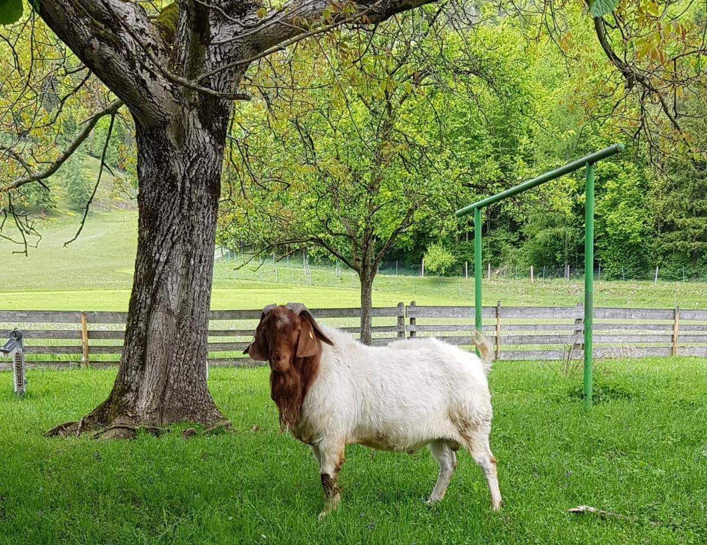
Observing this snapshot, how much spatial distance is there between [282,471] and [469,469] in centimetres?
168

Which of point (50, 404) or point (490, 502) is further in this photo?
point (50, 404)

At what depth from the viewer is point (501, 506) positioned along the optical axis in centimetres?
386

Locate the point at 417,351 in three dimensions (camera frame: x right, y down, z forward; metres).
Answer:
(0.52, 0.64, 4.23)

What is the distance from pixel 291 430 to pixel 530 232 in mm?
12024

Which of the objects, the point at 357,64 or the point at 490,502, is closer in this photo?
the point at 490,502

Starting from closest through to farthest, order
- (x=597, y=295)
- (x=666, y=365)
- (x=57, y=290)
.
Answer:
(x=666, y=365)
(x=597, y=295)
(x=57, y=290)

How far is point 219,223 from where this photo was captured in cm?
1238

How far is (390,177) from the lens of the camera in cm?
1157

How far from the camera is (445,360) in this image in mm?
4125

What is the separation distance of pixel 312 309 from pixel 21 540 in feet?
29.5

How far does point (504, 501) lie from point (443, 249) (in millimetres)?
14412

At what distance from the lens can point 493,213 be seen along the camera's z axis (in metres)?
16.8

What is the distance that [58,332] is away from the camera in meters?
11.5

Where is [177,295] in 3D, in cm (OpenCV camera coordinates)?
(-197, 26, 580)

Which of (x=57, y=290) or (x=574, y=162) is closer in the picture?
(x=574, y=162)

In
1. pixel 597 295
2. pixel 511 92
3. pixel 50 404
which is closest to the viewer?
pixel 50 404

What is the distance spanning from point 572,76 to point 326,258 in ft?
83.7

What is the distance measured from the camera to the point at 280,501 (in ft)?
12.8

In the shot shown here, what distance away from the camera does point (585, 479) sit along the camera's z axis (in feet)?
14.4

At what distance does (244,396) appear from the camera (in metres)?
8.29

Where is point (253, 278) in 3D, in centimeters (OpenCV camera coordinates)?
(-834, 53, 4341)

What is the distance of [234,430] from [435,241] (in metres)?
14.5
